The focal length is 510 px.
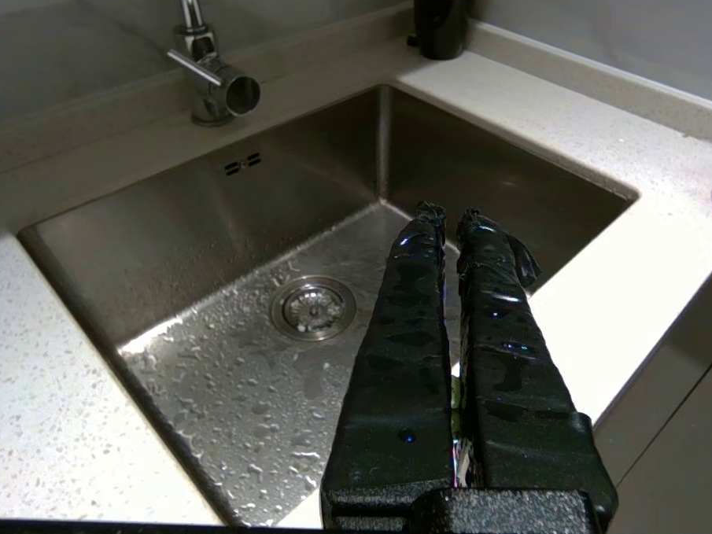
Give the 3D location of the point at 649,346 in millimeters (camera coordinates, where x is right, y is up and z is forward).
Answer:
(228, -62, 380)

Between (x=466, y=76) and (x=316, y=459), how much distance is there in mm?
552

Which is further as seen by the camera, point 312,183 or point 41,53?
point 312,183

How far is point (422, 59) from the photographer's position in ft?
2.532

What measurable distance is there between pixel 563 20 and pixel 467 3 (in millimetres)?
135

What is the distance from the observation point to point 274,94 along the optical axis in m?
0.695

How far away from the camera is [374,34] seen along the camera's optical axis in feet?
2.621

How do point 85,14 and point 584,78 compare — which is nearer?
point 85,14

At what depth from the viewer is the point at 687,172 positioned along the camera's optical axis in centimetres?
55.1

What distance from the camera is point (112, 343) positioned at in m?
0.630

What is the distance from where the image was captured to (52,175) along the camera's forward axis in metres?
0.566

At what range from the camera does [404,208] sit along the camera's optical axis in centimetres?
83.5

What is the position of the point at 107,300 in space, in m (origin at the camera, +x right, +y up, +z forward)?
(-0.279, -0.039, 0.602)

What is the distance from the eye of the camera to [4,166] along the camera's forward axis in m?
0.565

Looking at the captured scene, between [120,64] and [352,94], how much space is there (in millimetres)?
281

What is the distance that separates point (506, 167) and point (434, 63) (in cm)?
22.5

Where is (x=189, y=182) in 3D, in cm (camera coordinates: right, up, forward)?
(-19.0, 9.7, 60.6)

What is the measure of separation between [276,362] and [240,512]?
0.589 ft

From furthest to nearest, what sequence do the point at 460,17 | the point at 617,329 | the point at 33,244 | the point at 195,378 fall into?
1. the point at 460,17
2. the point at 195,378
3. the point at 33,244
4. the point at 617,329

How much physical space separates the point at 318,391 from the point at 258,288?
0.611 ft

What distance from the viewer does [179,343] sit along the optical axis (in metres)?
0.651

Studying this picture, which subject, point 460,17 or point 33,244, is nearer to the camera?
point 33,244

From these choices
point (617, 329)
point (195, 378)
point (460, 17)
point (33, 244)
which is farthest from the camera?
point (460, 17)
